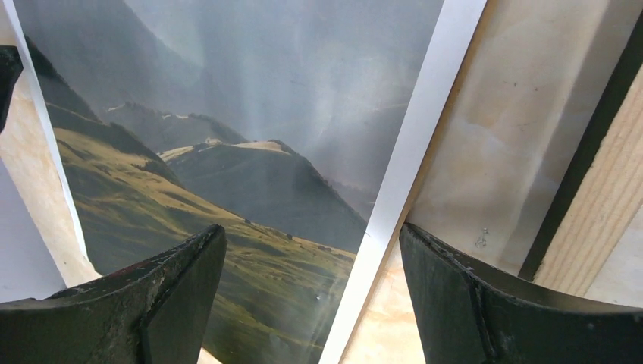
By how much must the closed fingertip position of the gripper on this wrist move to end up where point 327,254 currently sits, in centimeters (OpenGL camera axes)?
(0.7, -1.7, -2.9)

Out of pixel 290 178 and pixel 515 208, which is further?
pixel 290 178

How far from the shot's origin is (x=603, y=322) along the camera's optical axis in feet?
0.145

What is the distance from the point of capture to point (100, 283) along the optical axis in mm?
81

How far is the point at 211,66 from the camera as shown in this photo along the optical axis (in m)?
0.163

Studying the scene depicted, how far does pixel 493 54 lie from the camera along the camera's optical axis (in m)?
0.106

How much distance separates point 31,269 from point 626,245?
661 mm

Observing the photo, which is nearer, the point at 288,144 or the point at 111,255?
the point at 288,144

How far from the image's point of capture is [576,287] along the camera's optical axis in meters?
0.124

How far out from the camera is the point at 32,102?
11.00 inches

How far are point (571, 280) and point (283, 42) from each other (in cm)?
14.9

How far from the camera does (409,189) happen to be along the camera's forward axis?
0.137 meters

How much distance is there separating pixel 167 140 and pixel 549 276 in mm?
212

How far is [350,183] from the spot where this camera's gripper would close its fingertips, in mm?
27

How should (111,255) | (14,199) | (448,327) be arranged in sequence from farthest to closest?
(14,199)
(111,255)
(448,327)

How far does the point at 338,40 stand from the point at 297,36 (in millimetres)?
19

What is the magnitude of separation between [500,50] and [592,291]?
9.6 centimetres

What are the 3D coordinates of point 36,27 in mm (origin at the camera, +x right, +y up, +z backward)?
(-196, 108, -223)

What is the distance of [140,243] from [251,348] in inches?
5.20

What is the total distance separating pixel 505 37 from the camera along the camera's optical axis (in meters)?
0.103

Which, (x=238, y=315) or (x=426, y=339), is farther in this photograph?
(x=238, y=315)

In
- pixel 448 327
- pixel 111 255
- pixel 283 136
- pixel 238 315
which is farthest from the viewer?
pixel 111 255

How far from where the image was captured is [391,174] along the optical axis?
0.452 feet

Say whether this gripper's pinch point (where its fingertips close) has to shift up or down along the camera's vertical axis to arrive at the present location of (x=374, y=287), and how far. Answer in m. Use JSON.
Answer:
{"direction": "down", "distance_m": 0.035}

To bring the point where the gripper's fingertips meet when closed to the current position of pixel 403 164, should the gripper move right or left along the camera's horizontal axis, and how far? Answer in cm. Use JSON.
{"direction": "right", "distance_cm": 3.7}

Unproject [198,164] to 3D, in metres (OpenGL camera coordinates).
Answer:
(-0.076, 0.012, -0.200)

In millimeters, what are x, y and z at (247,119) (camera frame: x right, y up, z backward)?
(-37, 33, -165)
